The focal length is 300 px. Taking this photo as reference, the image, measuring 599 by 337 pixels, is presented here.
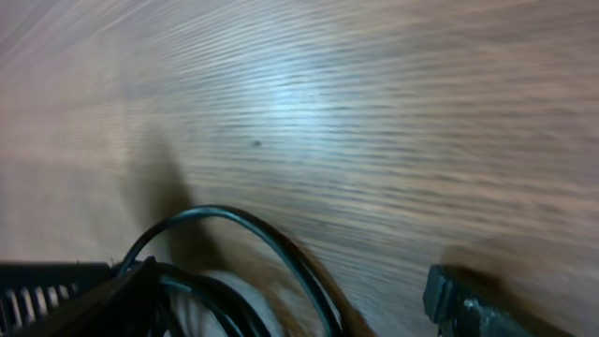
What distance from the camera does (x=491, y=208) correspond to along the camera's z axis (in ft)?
0.29

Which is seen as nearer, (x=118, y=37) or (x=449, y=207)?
(x=449, y=207)

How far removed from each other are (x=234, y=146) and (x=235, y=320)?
0.08 meters

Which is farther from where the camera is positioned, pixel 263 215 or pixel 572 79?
pixel 263 215

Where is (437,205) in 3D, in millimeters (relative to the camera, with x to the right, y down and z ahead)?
(45, 12, 96)

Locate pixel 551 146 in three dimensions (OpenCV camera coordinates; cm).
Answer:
(6.7, -0.6, 7.9)

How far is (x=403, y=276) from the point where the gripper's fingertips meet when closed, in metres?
0.04

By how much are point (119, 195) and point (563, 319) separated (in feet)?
0.80

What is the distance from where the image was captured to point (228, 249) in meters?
0.15

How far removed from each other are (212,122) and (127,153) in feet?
0.30

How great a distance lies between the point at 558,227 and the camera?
3.13 inches

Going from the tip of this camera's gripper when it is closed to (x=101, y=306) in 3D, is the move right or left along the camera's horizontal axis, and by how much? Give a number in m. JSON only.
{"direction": "left", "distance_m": 0.043}

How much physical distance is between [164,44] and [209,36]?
4.0 centimetres

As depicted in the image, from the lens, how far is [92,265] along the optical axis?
16.6 centimetres

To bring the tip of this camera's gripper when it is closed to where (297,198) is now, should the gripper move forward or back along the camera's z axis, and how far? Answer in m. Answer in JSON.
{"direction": "forward", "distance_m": 0.033}

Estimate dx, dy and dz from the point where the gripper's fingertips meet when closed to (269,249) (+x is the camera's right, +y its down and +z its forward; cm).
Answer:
(-1.2, 0.2, 4.4)

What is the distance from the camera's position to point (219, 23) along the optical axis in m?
0.15

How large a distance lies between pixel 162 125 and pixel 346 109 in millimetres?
120

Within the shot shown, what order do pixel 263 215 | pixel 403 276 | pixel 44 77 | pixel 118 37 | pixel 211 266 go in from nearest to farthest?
pixel 403 276 < pixel 263 215 < pixel 211 266 < pixel 118 37 < pixel 44 77

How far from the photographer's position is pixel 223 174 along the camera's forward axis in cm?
15.2

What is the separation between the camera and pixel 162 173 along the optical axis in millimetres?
183

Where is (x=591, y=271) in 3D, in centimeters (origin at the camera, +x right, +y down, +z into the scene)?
(7.5, 2.6, 7.7)

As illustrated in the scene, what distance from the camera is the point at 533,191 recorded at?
82 millimetres

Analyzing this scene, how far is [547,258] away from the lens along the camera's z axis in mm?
81

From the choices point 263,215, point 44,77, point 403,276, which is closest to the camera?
point 403,276

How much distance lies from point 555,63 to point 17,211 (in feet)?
1.70

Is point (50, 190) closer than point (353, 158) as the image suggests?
No
